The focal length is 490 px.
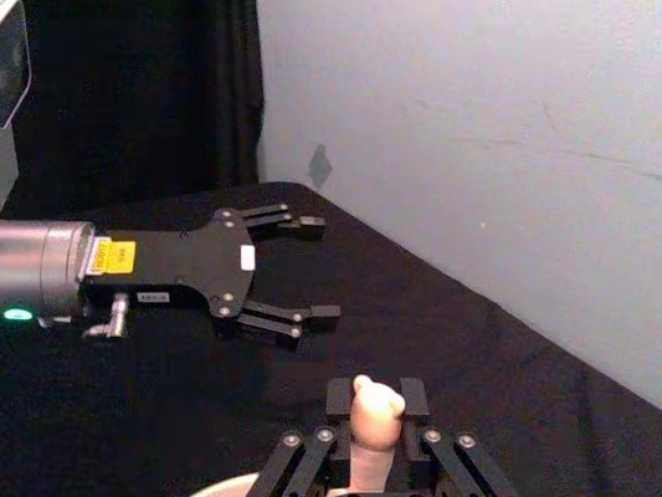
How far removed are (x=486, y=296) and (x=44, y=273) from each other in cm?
41.6

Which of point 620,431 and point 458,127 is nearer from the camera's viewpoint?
point 620,431

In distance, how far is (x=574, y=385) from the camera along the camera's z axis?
39.8 cm

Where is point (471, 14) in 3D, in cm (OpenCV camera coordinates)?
(13.5, -22.6, 45.9)

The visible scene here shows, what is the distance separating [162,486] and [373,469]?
21.5 centimetres

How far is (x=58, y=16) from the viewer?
2.404 feet

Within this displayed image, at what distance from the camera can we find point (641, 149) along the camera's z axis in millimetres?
354

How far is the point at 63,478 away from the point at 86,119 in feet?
2.13

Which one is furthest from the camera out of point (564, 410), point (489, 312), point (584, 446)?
point (489, 312)

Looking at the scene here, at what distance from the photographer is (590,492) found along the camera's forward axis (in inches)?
12.24

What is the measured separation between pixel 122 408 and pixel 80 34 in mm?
634

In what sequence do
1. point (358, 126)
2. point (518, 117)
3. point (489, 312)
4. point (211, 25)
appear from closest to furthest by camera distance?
1. point (518, 117)
2. point (489, 312)
3. point (358, 126)
4. point (211, 25)

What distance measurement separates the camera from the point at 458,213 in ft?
1.76

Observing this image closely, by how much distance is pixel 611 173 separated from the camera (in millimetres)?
379

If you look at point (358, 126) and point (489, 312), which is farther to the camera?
point (358, 126)

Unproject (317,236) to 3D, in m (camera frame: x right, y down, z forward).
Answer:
(-0.009, -0.009, 0.351)

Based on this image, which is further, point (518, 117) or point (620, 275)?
point (518, 117)

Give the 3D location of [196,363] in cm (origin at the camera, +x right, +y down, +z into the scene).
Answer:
(-11.3, 9.7, 41.9)

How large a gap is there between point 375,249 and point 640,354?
1.026ft

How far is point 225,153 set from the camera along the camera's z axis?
2.979ft

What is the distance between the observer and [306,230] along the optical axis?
34.8 centimetres

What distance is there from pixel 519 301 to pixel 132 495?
37.6 cm

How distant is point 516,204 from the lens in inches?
18.35
